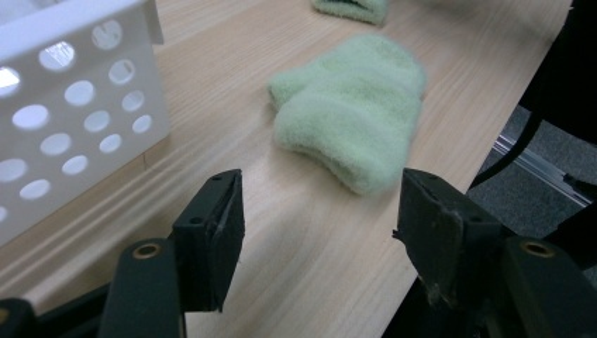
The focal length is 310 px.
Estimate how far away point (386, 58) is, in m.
0.194
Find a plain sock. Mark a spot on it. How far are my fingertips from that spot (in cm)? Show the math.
Where the fingertips would meet: at (324, 189), depth ≈ 11.4 cm
Plain sock: at (352, 120), depth ≈ 15.0 cm
Ahead = object depth - fingertip depth = 15.0 - 11.4 = 3.6 cm
Right of the fingertips ≈ 1.7 cm
Down from the fingertips ≈ -3.1 cm
Straight-line distance = √(ahead² + right² + down²) = √(3.6² + 1.7² + (-3.1)²) = 5.0 cm
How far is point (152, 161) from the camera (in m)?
0.149
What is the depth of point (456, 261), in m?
0.069
